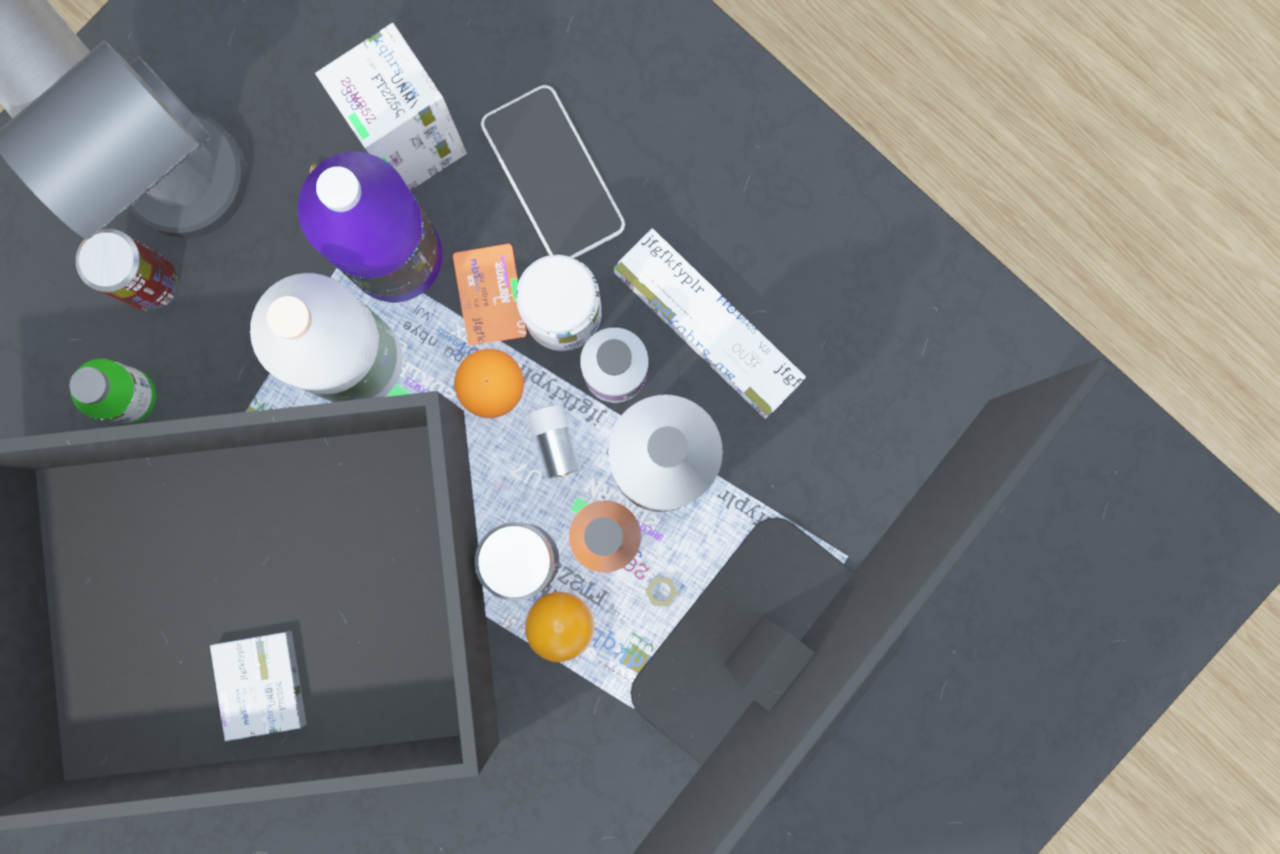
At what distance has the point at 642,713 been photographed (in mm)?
1567

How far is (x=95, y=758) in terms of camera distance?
1569 mm

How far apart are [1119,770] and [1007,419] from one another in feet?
4.311

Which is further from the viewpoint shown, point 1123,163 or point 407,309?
point 1123,163

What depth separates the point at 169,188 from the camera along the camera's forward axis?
1500mm

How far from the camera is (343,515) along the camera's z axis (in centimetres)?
158.3

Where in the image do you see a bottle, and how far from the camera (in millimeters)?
(605, 536), 1356 millimeters

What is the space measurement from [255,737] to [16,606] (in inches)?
9.33

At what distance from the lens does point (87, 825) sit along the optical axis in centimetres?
157.0

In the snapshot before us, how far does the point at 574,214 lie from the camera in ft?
5.242

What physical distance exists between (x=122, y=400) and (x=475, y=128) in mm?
400

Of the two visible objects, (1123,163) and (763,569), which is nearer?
(763,569)

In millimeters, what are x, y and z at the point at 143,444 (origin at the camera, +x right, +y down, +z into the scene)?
(-407, 14, 1441)

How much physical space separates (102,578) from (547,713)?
418 mm

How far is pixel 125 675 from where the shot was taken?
1.574 m

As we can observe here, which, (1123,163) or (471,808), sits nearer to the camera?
(471,808)

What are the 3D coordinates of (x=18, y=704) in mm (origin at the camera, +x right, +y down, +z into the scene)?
(-522, 233, 1475)

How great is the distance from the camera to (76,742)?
1.570m
